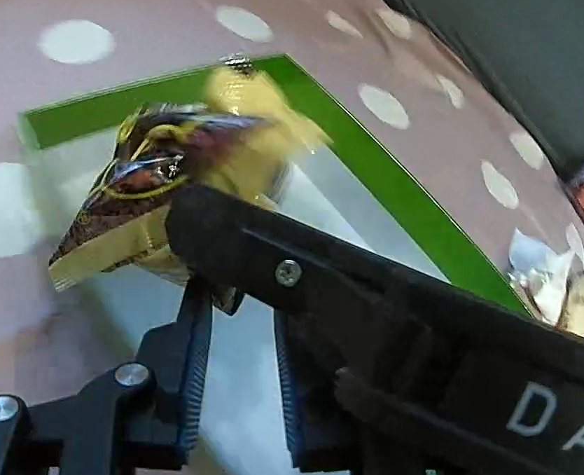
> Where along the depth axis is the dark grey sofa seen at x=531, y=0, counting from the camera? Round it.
about 23 in
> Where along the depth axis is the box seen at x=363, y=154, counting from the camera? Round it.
about 11 in
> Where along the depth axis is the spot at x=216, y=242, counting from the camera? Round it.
about 3 in
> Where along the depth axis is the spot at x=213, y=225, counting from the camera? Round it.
about 3 in
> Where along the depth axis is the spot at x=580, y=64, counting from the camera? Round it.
about 22 in
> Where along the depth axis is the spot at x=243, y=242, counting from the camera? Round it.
about 3 in
